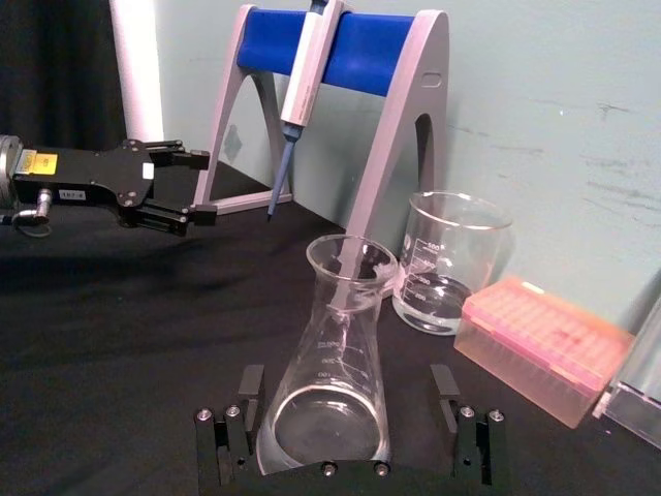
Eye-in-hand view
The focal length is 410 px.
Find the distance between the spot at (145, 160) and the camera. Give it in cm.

around 35.5 cm

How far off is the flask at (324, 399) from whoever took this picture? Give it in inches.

around 8.7 in

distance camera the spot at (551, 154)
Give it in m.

around 0.368 m

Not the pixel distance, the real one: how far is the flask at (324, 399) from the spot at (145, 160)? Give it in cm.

around 26.1 cm

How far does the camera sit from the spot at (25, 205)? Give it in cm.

around 31.8 cm

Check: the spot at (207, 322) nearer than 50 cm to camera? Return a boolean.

true

